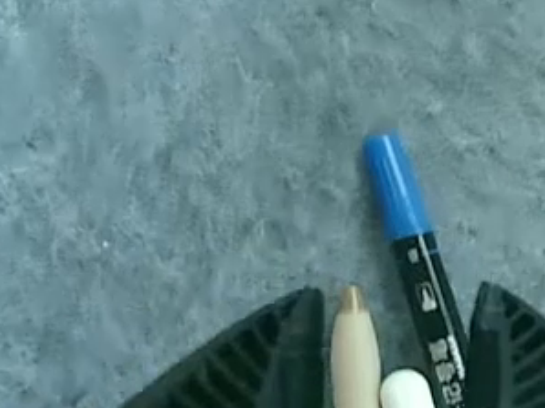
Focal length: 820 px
Work out how far point (112, 50) is from the blue-capped pen @ (399, 191).
About 7.9 centimeters apart.

What's the range from the camera to the blue-capped pen @ (399, 191)?
That's 18.6 centimeters.

Would you say point (330, 297) lies more than 15 centimeters from where the camera is? True or false?
true

Tell me the distance between point (485, 185) and point (335, 401).
Just about 6.0 centimeters.

How far back from the lens is point (311, 41)?
Estimated at 20.2 centimeters.

How far back from the lens is point (335, 401)?
It's roughly 18.4 centimeters from the lens.

So how far is point (330, 297) from point (443, 105)?
Approximately 5.4 centimeters.

